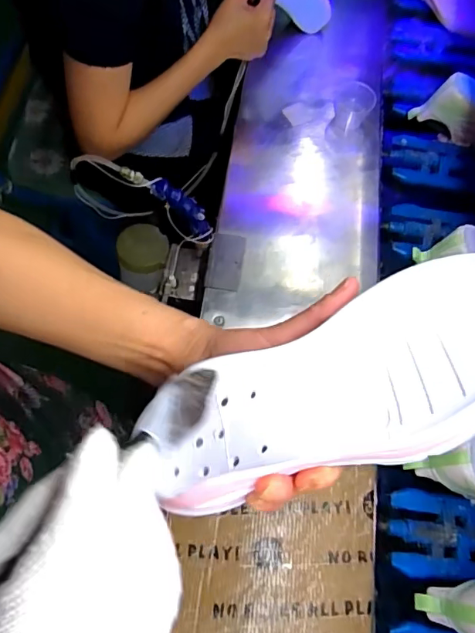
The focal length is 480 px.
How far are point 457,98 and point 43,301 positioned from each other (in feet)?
2.126

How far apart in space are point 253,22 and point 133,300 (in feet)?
1.595

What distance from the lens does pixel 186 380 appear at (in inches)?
11.23

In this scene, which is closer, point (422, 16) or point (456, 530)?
point (456, 530)

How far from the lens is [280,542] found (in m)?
0.548

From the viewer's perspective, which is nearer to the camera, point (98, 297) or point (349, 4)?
point (98, 297)

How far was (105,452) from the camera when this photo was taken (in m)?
0.230

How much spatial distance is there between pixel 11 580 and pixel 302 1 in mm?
808

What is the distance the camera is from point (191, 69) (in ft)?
2.095

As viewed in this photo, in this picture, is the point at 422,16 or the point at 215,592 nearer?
the point at 215,592

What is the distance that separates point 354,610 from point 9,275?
478 millimetres

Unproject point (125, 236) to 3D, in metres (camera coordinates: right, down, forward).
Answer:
(-0.159, -0.114, 0.682)

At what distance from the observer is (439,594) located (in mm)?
535

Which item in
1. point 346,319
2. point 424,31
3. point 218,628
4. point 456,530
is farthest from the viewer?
point 424,31

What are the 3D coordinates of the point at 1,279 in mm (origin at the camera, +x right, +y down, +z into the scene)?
(-151, -24, 310)

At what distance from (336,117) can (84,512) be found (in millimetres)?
686

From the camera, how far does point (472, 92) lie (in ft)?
2.237

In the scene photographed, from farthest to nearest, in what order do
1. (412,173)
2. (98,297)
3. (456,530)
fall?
(412,173) > (456,530) > (98,297)

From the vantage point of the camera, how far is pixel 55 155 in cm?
96.5

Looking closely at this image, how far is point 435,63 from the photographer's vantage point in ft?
2.665

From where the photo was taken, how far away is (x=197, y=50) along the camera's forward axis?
626 mm

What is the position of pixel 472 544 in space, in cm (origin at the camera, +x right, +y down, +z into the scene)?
(27.2, 26.3, 57.6)

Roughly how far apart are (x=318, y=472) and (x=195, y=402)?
83mm
